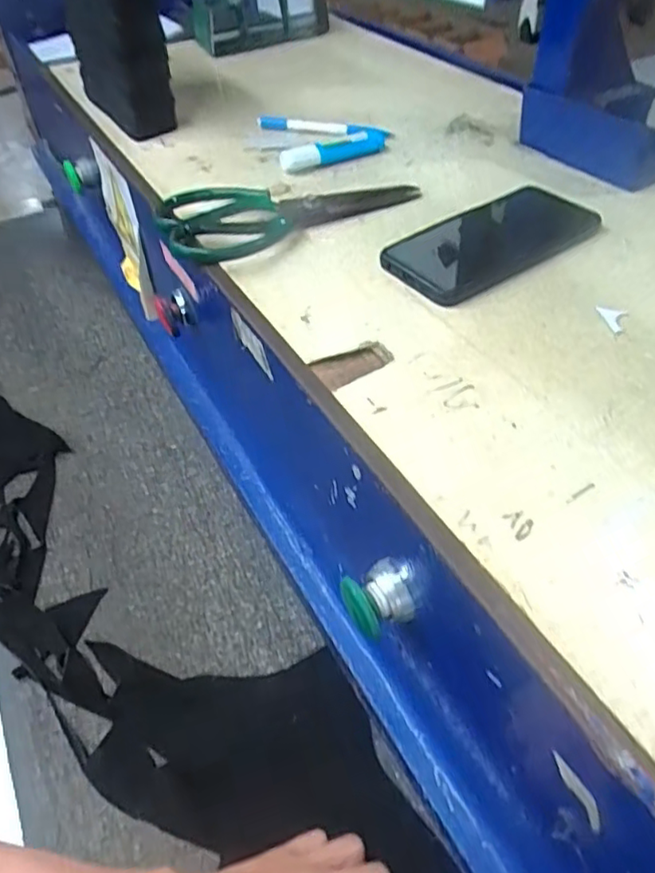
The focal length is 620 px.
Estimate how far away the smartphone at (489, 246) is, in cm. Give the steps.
Edges: (405, 285), (576, 204)
True size across the line of sight ≈ 14.2 cm
Apparent size = √((576 - 405)² + (285 - 204)²) = 189 px
Distance from the camera = focal length × true size / apparent size = 620 × 14.2 / 189 = 46.6 cm
